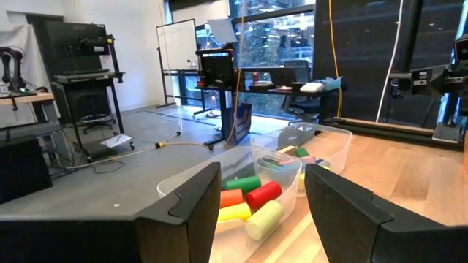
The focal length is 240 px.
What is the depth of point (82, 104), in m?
2.856
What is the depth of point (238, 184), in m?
0.409
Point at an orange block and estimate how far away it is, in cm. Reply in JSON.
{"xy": [231, 196], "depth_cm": 37.8}
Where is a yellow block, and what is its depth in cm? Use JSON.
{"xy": [262, 223], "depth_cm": 32.1}
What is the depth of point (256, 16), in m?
3.490
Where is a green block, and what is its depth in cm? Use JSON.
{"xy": [301, 150], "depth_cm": 57.8}
